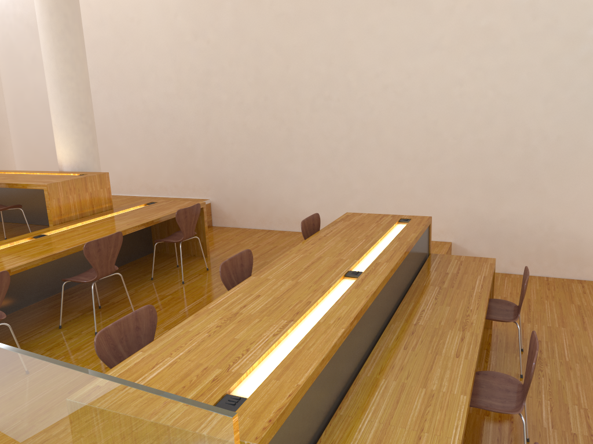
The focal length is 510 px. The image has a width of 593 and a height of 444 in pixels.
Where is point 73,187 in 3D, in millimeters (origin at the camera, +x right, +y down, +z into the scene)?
(-2094, -329, 4816)

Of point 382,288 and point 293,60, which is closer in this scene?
point 382,288

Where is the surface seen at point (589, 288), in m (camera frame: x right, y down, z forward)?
(2.89, 0.66, 5.08)

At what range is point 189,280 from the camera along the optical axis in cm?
484

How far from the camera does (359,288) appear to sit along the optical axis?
109 inches

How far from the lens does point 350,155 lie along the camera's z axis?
6008mm

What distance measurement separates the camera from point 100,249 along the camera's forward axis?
147 inches

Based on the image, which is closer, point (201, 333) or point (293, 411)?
point (293, 411)

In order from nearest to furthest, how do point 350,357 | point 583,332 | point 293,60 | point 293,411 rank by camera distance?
1. point 293,411
2. point 350,357
3. point 583,332
4. point 293,60

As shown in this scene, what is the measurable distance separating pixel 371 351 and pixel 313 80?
398 centimetres

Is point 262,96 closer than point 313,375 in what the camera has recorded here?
No

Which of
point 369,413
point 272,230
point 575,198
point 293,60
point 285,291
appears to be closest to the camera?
point 369,413

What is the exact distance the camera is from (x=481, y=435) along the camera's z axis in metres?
2.96

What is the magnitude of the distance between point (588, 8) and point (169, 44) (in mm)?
4740

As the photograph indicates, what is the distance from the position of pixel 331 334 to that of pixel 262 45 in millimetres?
4717

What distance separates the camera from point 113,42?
6987 mm

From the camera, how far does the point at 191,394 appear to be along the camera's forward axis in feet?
5.97

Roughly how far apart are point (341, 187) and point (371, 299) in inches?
140

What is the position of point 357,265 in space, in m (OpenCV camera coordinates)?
(0.38, 0.27, 3.23)

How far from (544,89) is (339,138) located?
218cm

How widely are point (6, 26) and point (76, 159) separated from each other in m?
3.77

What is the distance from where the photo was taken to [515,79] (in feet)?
16.9

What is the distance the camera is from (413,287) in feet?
11.9
